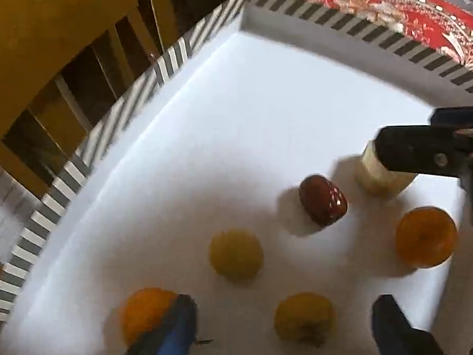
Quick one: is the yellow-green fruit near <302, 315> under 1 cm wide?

No.

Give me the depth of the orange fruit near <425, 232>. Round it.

Approximately 14 cm.

